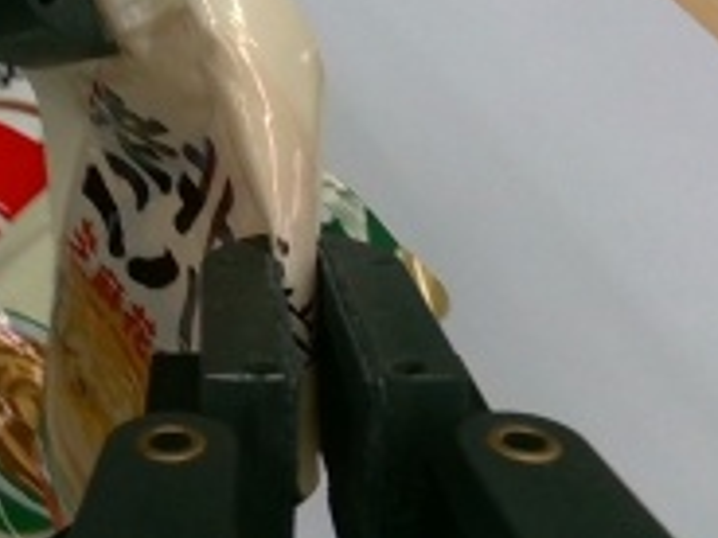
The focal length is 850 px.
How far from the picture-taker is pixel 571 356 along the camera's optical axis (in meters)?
0.33

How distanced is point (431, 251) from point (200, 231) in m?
0.23

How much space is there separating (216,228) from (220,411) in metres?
0.03

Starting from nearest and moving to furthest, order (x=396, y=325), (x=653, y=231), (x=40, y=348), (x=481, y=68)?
(x=396, y=325), (x=40, y=348), (x=653, y=231), (x=481, y=68)

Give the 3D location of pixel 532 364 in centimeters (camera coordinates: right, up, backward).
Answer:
(6.1, -3.4, -31.9)

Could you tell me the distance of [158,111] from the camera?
0.10 meters

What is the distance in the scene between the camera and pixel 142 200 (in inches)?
4.55

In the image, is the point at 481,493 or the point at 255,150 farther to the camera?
the point at 255,150

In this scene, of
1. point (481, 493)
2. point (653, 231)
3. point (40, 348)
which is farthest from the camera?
point (653, 231)

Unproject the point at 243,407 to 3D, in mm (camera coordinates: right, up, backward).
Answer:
(-10, -12, -74)

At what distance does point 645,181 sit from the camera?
0.38m

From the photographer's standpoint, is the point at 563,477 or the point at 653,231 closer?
the point at 563,477

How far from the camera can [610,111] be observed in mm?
403

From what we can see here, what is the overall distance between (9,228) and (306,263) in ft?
0.68

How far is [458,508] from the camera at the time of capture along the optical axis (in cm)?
6.7

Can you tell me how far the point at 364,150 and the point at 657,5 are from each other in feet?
0.65

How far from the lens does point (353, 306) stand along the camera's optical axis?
0.09 metres

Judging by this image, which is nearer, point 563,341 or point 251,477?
point 251,477

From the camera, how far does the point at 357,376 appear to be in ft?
0.26

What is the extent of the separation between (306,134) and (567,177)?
0.30 m

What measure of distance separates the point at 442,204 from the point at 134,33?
0.26 metres

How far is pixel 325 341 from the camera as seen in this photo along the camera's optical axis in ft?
0.30

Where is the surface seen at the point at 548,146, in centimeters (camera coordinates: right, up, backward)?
(7.9, 5.3, -38.1)
